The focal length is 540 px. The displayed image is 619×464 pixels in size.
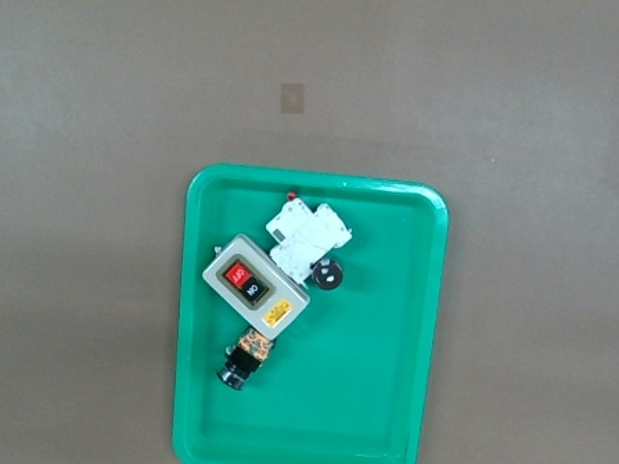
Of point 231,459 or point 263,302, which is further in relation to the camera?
point 231,459

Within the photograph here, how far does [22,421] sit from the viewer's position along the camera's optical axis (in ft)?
1.948

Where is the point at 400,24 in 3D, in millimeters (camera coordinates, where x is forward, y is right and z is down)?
(553, 91, -206)

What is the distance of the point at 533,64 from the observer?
0.553 metres

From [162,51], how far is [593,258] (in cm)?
49.7

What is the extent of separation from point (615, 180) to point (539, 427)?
0.279m

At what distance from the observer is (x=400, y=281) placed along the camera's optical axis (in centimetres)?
57.0

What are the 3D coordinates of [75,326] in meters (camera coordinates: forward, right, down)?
(0.584, -0.258, 0.104)

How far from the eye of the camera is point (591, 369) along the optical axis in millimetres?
577

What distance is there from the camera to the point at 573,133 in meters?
0.558

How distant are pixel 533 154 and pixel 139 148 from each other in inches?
16.11

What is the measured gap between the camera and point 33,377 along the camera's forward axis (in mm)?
589

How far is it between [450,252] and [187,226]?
0.902 feet

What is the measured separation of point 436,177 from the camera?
56.4cm

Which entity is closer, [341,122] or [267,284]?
[267,284]

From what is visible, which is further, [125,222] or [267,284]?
[125,222]

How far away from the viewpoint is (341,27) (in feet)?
1.817

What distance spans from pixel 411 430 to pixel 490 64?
15.25 inches

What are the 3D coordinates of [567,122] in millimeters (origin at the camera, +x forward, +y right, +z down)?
(557, 263, -111)

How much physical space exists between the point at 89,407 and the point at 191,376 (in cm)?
13.7

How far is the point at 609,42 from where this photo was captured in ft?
1.805
